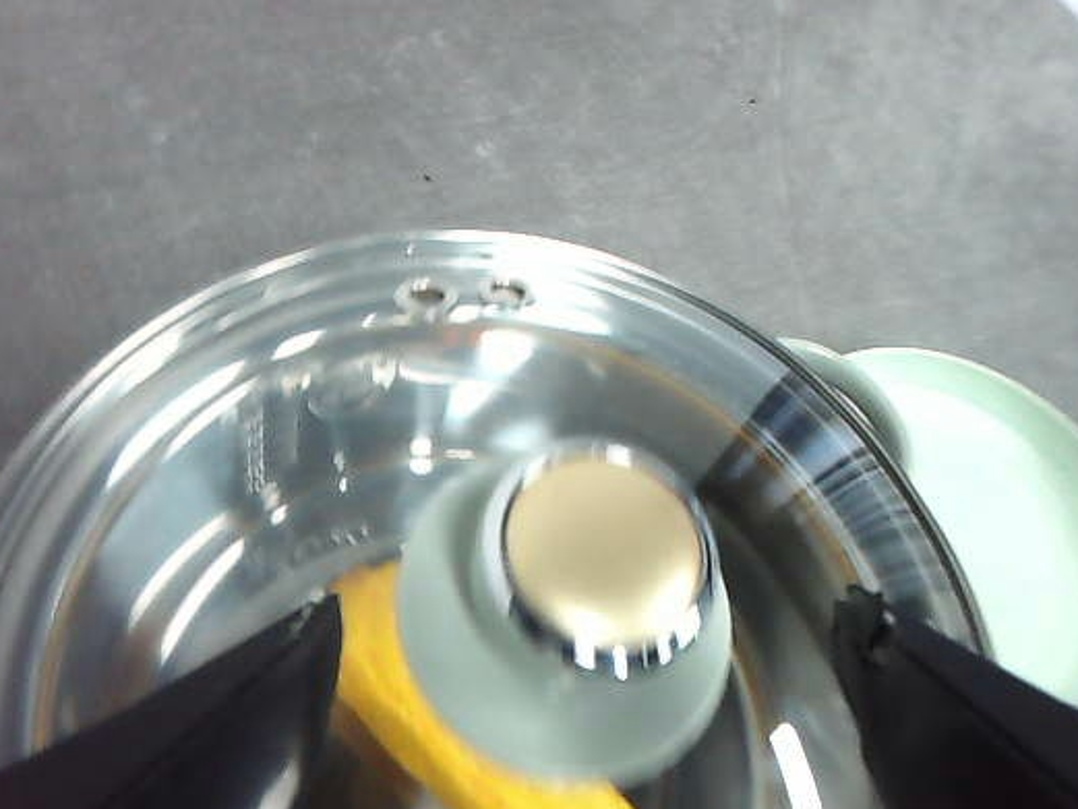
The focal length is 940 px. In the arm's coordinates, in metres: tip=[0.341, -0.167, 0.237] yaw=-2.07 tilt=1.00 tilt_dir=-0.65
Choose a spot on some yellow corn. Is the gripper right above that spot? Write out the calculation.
Yellow corn: pixel (516, 805)
Spot straight below the gripper: (518, 749)
Offset right in the image: about 0.012 m
Offset up in the image: about 0.010 m (as if seen from straight overhead; perspective puts the point's pixel below the landing spot)
Image right, in the arm's axes = (cos(yaw), sin(yaw)) = (cos(-2.07), sin(-2.07)) = (-0.479, -0.878)
Image up, in the arm's axes = (-sin(yaw), cos(yaw)) = (0.878, -0.479)
Move = offset right * image right + offset up * image up = 0.012 * (-0.479, -0.878) + 0.010 * (0.878, -0.479) = (0.003, -0.015) m
Target = tip + move = (0.341, -0.167) + (0.003, -0.015) = (0.344, -0.182) m
Length of the move = sqrt(0.003^2 + (-0.015)^2) = 0.015 m
Lined up (within 0.02 m)? 0.015 < 0.02, so yes
